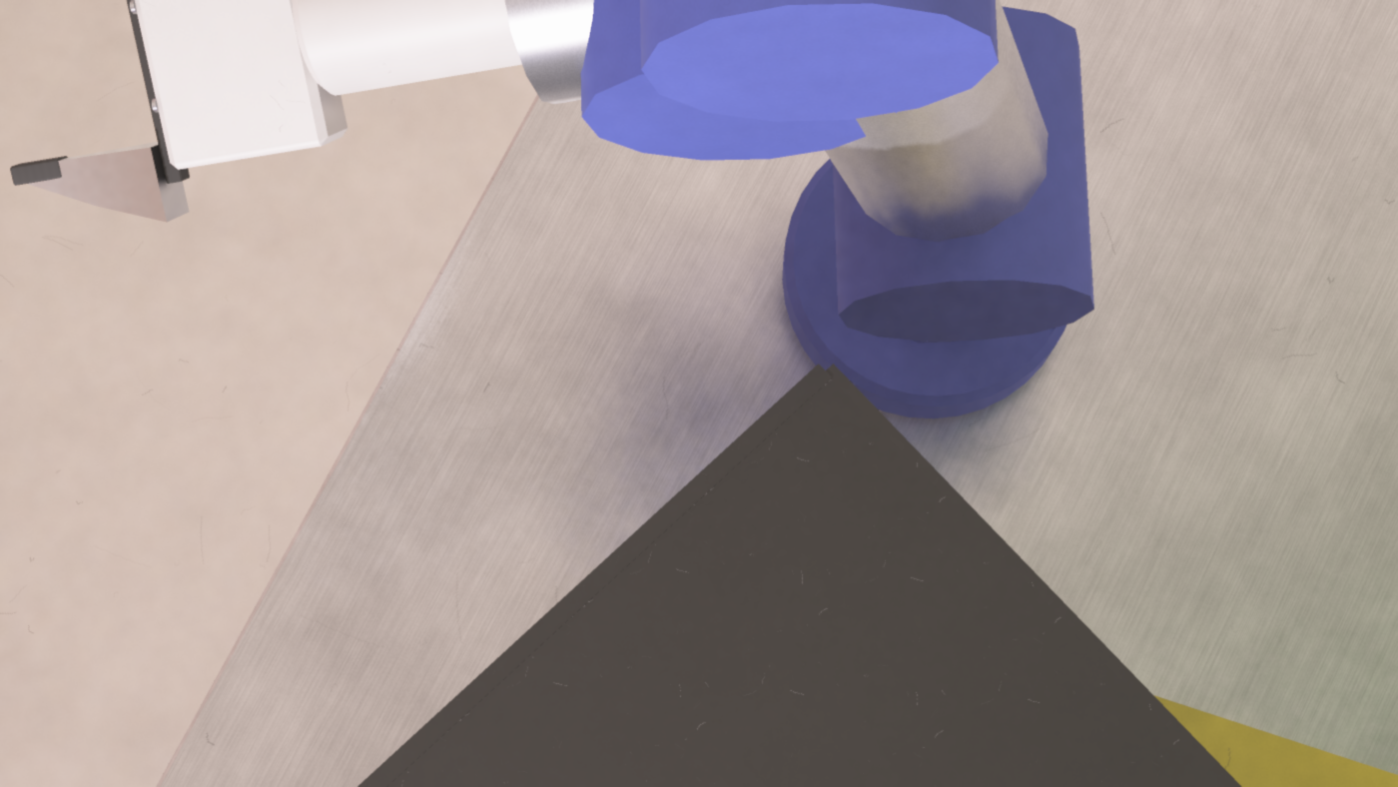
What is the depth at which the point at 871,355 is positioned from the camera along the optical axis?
3.844 feet

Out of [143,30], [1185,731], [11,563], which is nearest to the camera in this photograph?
[1185,731]

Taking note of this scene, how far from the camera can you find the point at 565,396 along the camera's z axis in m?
1.203

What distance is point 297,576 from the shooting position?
1.186m

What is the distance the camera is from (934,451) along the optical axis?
1.198 meters

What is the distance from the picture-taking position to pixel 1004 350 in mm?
1172

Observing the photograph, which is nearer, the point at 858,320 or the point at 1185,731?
the point at 1185,731

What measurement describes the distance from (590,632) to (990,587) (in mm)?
126

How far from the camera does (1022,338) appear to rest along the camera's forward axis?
3.849 feet

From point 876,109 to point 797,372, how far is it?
42.1cm

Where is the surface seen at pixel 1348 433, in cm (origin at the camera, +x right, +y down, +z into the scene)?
(29.8, 1.9, 120.0)

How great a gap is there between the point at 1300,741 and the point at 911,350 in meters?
0.247

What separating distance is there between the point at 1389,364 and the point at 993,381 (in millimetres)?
191

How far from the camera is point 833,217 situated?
118.5 cm

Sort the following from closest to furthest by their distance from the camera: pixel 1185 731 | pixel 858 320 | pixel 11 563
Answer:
pixel 1185 731
pixel 858 320
pixel 11 563

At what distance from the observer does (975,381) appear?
1169 millimetres

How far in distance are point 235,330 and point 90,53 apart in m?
0.233

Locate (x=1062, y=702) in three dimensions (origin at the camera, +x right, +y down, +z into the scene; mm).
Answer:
(113, 96, 809)

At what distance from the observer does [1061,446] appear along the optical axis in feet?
3.932

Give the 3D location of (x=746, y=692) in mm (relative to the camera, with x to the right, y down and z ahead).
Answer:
(15, 93, 810)

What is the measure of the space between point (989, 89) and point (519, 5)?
0.164 metres
